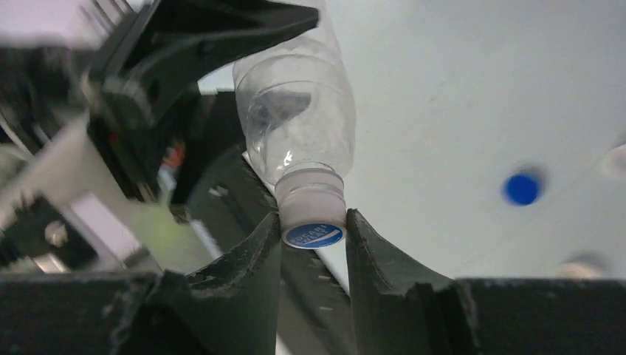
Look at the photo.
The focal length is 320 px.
Question: To touch the blue cap located at <523, 188> and then the white bottle cap located at <309, 188>, should the gripper travel to the left or right?
Answer: Left

Question: With the picture turned half a revolution, where would the gripper lie relative to the blue cap located at <523, 188>, right or left?
Answer: Right

Question: If someone said the blue cap located at <523, 188> is nearer the camera than the white bottle cap located at <309, 188>, would they be wrong or right?
Answer: Wrong

Question: Advising a photographer using on-camera flash on two matching objects: which risks being overexposed, the white bottle cap located at <309, 188> or the blue cap located at <523, 188>?
Answer: The white bottle cap

